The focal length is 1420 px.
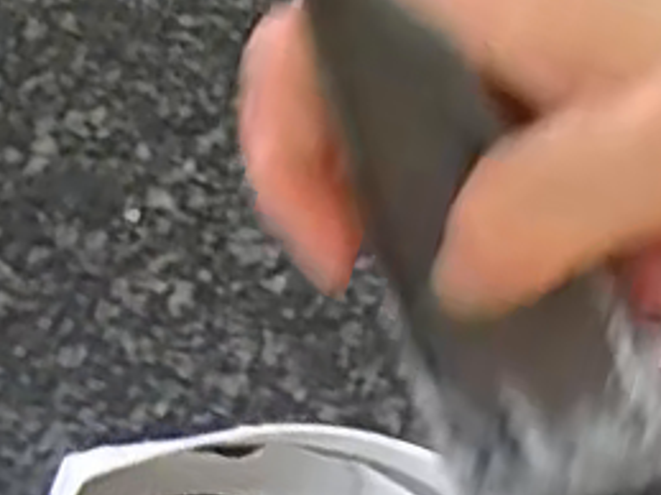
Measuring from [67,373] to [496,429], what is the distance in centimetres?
16.5

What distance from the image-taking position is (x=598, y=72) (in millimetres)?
234

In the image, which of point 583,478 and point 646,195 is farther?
point 583,478

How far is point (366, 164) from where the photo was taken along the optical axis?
0.249 metres

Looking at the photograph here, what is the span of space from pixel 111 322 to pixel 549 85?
19.9 cm

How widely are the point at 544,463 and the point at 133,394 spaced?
0.156 metres

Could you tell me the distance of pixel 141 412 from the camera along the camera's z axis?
392 mm

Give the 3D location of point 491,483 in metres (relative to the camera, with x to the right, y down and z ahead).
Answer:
(0.031, 0.046, 0.272)

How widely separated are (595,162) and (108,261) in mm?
212

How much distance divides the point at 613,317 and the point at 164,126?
209mm

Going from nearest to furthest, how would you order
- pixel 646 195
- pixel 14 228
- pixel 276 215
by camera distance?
pixel 646 195, pixel 276 215, pixel 14 228

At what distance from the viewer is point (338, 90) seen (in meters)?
0.242

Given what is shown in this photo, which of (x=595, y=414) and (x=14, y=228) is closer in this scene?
(x=595, y=414)

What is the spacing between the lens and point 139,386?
0.395 m

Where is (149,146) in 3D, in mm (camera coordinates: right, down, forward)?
(-52, -29, 424)

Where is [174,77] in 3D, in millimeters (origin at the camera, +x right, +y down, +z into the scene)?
(-45, -50, 431)

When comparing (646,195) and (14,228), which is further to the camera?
(14,228)

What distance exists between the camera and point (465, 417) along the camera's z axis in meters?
0.270

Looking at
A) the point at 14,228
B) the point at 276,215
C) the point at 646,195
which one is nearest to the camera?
the point at 646,195

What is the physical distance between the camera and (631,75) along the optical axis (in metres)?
0.230

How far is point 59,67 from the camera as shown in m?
0.439

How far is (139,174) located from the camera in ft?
1.379
